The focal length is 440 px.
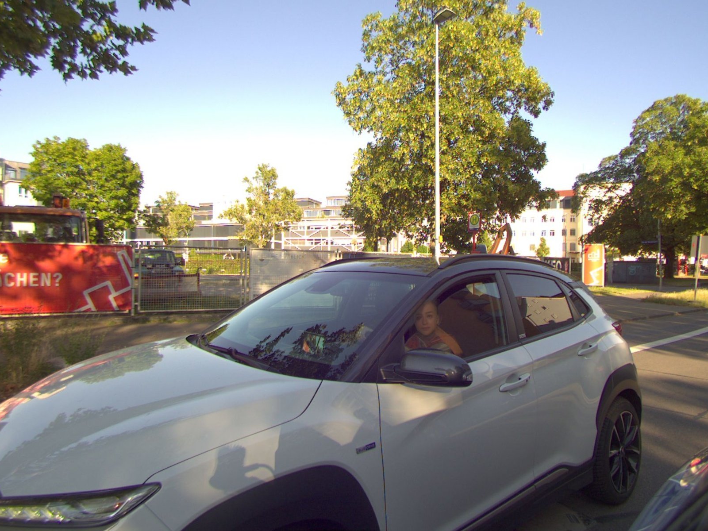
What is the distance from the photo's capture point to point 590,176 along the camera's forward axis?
139 ft

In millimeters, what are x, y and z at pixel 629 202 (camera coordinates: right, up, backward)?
(23427, 5133, -38765)

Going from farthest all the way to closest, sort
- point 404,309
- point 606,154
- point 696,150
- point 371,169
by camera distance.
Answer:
point 606,154 → point 696,150 → point 371,169 → point 404,309

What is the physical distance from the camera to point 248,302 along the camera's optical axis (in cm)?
290

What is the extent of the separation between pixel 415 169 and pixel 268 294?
15.0 meters

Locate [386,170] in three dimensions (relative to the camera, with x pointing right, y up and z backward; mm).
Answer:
(1198, 3440, -16598)

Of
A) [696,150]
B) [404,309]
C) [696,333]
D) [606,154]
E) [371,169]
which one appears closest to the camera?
[404,309]

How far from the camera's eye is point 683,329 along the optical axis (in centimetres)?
1134

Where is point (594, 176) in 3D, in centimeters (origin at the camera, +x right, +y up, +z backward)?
(2135, 765, -4026)

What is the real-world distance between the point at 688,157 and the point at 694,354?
17.8 m

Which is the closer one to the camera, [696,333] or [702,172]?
[696,333]

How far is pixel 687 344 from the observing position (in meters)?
9.11

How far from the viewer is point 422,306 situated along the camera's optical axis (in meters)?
4.03

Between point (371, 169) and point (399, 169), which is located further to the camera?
point (371, 169)

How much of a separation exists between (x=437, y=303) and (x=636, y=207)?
43268mm

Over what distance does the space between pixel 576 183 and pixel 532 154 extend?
3004 centimetres

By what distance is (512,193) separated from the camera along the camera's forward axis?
19.0m

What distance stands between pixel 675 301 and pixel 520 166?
9152 mm

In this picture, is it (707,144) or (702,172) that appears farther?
(702,172)

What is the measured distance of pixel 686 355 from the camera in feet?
26.0

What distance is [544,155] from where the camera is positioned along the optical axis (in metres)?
15.8

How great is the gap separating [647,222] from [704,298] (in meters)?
18.9

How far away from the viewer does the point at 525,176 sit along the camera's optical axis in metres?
17.3
